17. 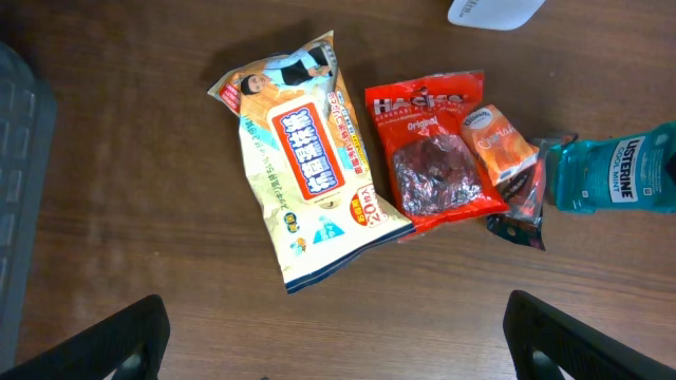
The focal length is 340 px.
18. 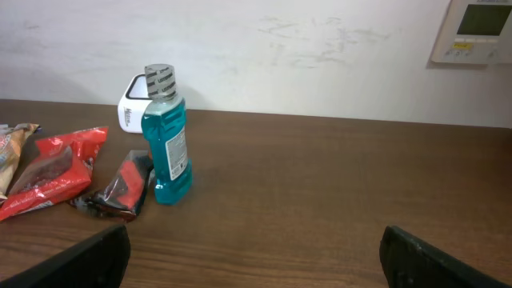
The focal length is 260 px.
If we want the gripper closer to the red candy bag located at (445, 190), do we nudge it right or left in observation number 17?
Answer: right
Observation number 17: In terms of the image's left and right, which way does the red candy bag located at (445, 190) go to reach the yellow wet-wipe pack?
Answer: left
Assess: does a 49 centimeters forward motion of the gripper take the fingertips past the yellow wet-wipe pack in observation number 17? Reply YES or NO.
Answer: YES
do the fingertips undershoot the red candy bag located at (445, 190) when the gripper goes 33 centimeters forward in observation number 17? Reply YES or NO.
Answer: NO
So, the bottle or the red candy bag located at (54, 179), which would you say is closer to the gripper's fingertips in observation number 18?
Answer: the bottle
